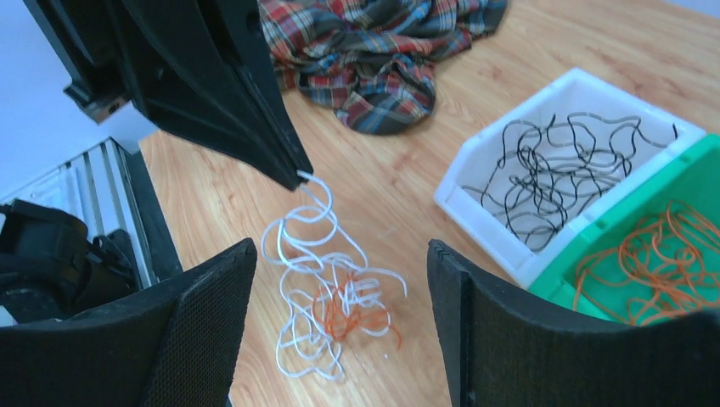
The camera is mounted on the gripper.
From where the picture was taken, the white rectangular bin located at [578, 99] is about 34.9 cm away.
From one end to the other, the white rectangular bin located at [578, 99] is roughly 18.6 cm.
